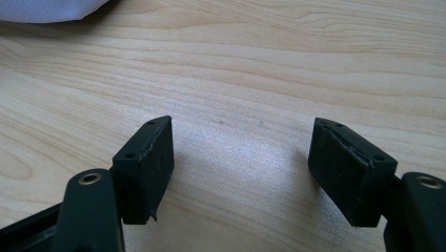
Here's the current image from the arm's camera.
Along the viewing direction, how far away is the point at (377, 13) (millimetres)? -> ~160 mm
The point at (141, 50) is how far from the camera (millimetres)? -> ~140 mm
How far off is the point at (359, 85) from whoever took this picture (millimetres)? -> ~128 mm
how far away is the point at (229, 151) from the camera in this shot
I need it in millimetres. -> ~109 mm
